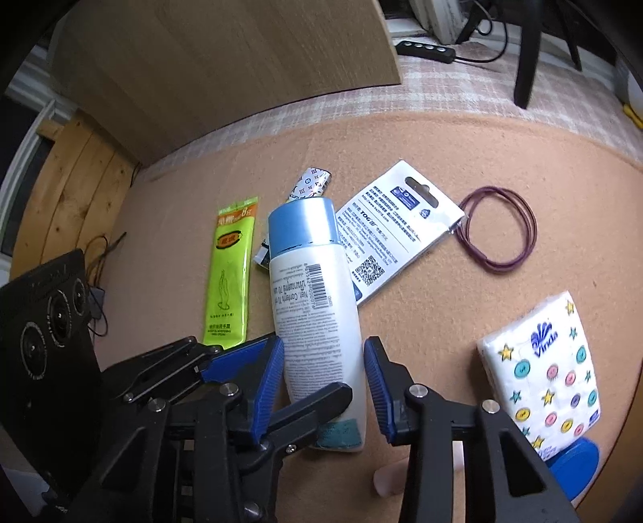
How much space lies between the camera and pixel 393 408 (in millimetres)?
71

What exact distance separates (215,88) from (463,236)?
1.033ft

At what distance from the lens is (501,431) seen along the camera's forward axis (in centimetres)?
5.2

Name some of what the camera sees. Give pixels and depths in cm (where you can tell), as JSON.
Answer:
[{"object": "blue cap", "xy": [303, 226], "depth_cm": 12.6}, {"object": "white card", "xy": [394, 229], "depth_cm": 13.6}, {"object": "tissue pack", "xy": [542, 369]}, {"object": "pink tube", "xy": [388, 478], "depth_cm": 9.5}, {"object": "green tube", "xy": [231, 277], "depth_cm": 17.9}, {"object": "hair tie", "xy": [500, 231]}]

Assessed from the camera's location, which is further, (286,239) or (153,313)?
(153,313)

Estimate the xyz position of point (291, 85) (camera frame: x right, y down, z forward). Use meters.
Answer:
(-0.033, -0.207, 0.205)

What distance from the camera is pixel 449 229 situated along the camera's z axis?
0.124 m

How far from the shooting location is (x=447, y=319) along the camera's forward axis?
12.0 centimetres

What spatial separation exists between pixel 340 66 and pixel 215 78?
15.3 cm

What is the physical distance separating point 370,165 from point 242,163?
143 mm

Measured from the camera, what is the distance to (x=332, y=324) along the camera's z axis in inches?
4.54

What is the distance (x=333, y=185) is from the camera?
17.1 cm

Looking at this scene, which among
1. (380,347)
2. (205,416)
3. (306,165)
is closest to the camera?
(205,416)

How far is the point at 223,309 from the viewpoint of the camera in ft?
0.569

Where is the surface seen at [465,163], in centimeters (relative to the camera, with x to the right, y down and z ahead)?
(9.4, -7.7, 13.1)

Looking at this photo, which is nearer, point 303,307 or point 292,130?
point 303,307

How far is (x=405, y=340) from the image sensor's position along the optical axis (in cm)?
12.7

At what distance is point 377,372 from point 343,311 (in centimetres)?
3.6
